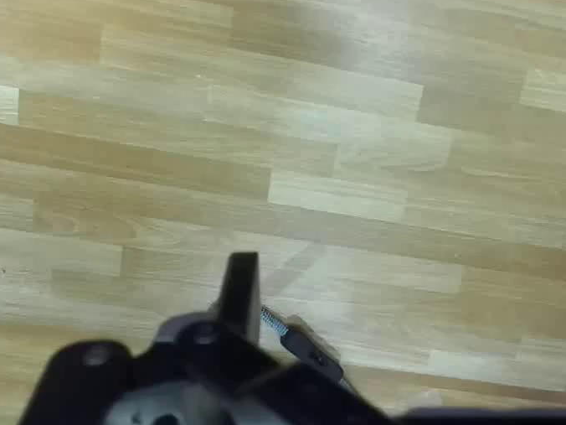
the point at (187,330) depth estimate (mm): 116
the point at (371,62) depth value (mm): 432
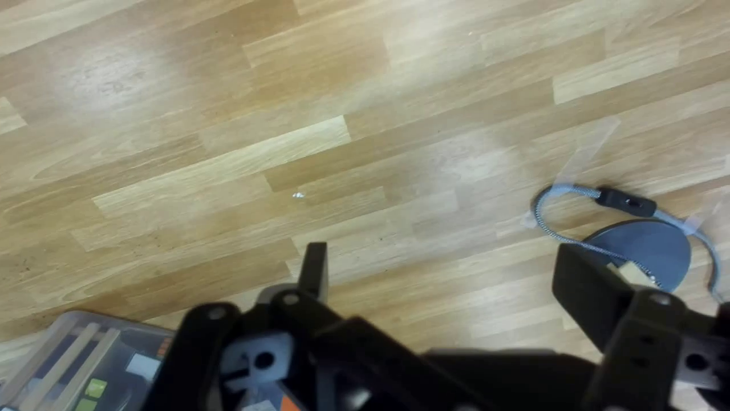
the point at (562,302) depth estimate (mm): 156
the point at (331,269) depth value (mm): 468
